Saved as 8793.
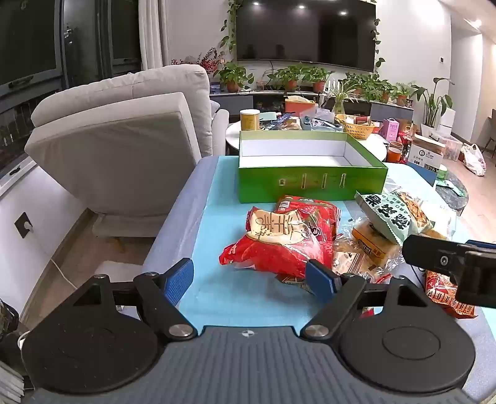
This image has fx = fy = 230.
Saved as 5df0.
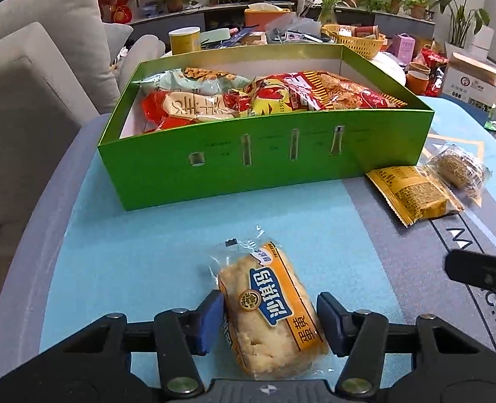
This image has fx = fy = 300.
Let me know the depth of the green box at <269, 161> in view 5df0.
23.0 cm
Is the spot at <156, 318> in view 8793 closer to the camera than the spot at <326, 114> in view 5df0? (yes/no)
Yes
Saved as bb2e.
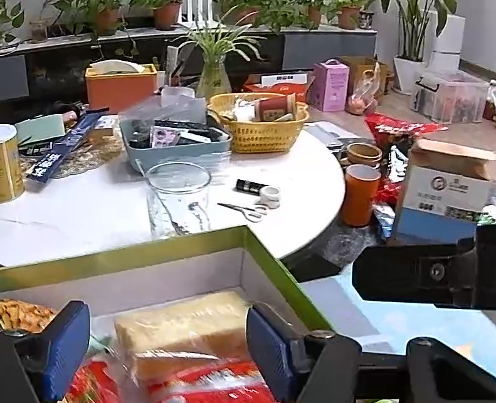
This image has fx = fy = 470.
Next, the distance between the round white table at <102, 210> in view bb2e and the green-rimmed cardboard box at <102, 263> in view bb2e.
38.0 cm
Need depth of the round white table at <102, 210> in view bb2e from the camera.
71.5 cm
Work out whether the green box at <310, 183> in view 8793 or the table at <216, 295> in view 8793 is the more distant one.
The green box
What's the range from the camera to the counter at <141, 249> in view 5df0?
21.1 cm
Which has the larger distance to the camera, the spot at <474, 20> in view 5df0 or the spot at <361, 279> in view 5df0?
The spot at <474, 20> in view 5df0
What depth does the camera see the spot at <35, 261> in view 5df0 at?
20.6 cm
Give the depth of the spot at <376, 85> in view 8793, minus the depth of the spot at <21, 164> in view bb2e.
130.5 cm
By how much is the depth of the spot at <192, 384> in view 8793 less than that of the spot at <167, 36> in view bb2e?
211.3 cm
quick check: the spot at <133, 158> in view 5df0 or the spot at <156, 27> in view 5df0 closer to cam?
The spot at <133, 158> in view 5df0
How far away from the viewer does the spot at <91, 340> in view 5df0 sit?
7.9 cm
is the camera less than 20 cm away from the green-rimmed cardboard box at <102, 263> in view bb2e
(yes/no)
No
